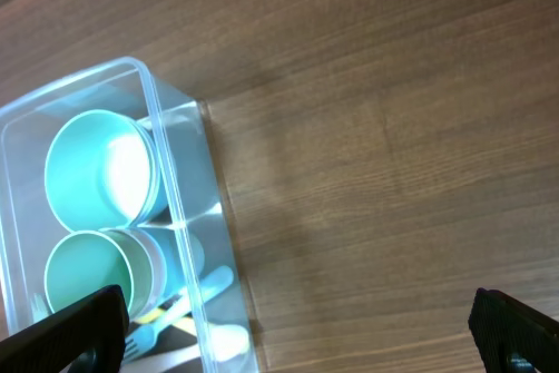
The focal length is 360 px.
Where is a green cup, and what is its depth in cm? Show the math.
Location: (97, 259)
Edge pixels: (46, 268), (151, 276)
Size in pixels = sqrt((151 - 46)^2 + (276 - 268)^2) = 105 px
Actual size: about 7.8 cm
Distance = focal length * actual size / size in pixels = 360 * 7.8 / 105 = 26.7 cm
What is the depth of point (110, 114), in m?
0.327
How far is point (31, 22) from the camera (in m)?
0.446
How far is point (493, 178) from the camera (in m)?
0.307
